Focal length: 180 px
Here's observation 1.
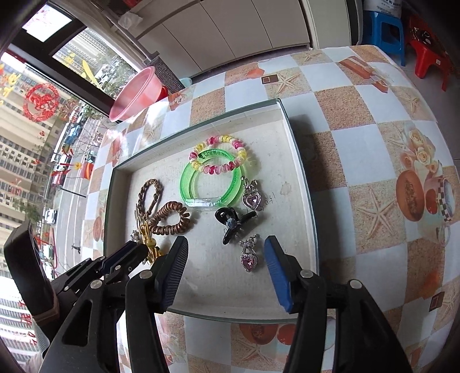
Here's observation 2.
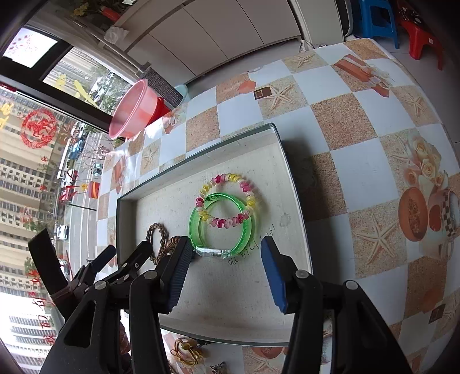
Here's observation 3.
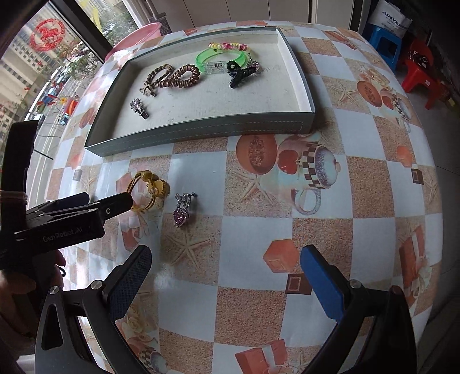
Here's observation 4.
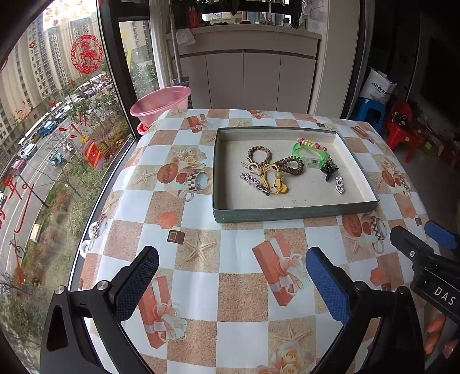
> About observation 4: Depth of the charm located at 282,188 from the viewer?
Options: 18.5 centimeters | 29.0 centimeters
29.0 centimeters
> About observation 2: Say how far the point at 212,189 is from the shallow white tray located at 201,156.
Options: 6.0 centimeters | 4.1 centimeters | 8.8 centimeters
4.1 centimeters
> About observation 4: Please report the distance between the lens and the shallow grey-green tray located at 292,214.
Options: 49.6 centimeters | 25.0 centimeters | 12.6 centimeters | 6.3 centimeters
25.0 centimeters
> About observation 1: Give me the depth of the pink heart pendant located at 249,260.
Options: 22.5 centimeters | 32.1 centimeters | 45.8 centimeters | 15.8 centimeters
15.8 centimeters
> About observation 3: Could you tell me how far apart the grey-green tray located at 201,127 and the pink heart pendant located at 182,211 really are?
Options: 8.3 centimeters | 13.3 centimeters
8.3 centimeters
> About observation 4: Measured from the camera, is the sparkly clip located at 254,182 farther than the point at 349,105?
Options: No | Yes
No
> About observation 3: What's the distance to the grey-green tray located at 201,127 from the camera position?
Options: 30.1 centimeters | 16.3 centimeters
16.3 centimeters
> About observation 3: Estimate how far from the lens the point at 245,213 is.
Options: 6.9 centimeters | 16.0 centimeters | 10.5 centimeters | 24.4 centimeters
16.0 centimeters
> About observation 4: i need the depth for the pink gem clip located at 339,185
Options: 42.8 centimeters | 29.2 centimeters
29.2 centimeters
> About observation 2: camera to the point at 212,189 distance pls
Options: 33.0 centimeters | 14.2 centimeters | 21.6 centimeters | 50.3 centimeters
21.6 centimeters
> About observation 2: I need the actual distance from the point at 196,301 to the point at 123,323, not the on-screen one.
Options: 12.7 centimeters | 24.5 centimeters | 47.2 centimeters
24.5 centimeters
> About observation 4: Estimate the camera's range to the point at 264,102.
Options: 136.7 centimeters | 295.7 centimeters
136.7 centimeters
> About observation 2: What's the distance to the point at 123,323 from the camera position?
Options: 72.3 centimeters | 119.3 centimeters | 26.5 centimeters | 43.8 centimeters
26.5 centimeters
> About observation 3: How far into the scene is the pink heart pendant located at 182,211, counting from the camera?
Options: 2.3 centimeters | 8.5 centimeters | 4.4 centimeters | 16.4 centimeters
16.4 centimeters
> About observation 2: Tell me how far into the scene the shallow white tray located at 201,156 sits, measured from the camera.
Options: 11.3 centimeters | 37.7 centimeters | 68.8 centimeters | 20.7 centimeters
20.7 centimeters
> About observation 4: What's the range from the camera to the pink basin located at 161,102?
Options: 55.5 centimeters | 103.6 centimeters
103.6 centimeters
